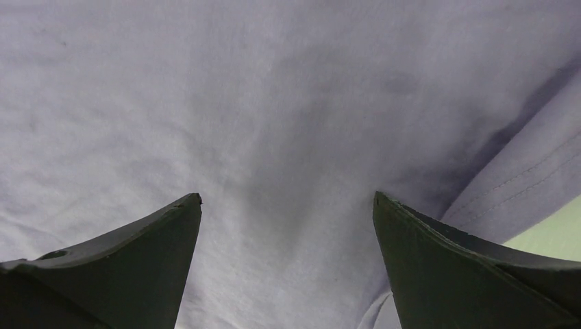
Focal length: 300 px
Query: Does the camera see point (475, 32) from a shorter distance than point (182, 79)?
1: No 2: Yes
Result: 2
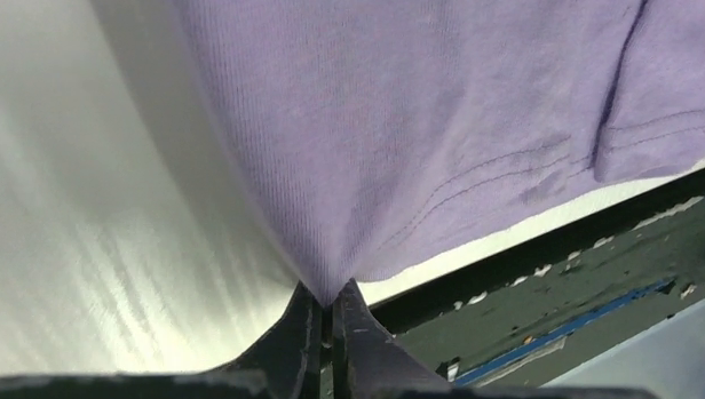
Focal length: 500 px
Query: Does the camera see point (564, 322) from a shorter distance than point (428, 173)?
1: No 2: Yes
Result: 1
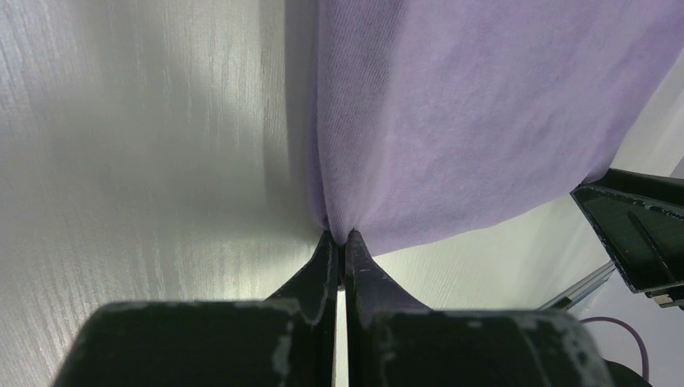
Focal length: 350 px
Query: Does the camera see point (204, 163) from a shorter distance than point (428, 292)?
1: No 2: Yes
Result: 2
